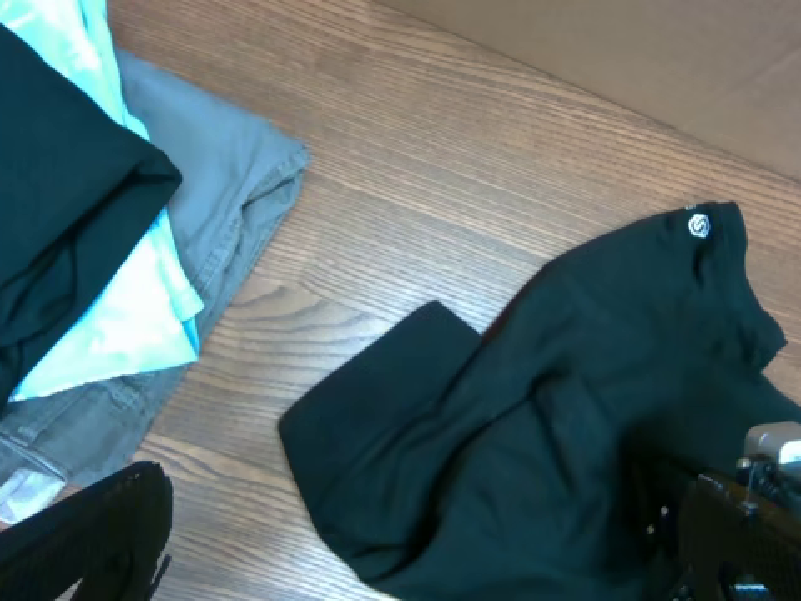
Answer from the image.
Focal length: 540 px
(1) What is the depth gap between the gripper fingertips and the dark fabric near (468, 441), along the approach direction only? No need to be exact. Reply in plain English.
Solution: I'd say 23 cm.
(2) Where is the dark fabric near (468, 441) left-right relative to the gripper fingers, and how far? No need to be exact. Reply in plain English.
Solution: 3 cm to the right, roughly.
